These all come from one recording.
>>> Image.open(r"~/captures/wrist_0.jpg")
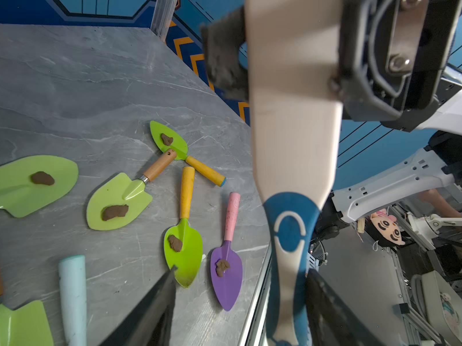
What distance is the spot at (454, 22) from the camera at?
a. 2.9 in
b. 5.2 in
a.
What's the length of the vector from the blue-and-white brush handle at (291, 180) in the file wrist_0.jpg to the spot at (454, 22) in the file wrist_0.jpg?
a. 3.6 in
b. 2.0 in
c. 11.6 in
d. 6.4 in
a.
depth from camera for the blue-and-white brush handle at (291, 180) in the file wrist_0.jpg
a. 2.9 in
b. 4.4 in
a.
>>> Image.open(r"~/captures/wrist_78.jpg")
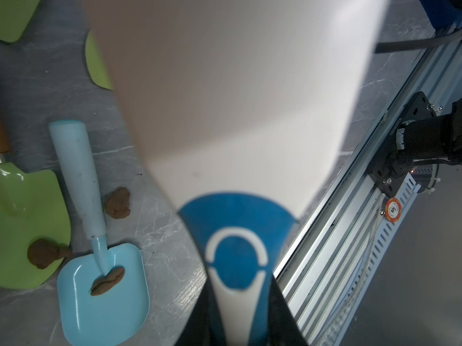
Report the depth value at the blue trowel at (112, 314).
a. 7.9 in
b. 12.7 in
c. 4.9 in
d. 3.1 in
a.
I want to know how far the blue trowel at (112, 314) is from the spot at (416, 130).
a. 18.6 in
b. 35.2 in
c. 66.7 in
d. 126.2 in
a.
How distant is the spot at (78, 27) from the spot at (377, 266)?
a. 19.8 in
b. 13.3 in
a.
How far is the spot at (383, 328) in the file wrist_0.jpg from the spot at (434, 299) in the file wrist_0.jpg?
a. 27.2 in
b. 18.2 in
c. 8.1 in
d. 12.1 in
a.
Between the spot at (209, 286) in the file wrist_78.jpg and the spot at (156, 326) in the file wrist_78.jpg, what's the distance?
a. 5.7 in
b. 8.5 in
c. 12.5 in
b.
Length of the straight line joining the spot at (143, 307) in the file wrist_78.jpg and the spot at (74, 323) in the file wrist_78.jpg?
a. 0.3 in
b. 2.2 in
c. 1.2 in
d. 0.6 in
b.
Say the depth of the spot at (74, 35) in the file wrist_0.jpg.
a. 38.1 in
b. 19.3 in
b.
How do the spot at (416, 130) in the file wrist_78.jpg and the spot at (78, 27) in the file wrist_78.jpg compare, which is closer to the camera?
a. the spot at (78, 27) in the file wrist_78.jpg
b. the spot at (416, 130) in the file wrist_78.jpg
a.
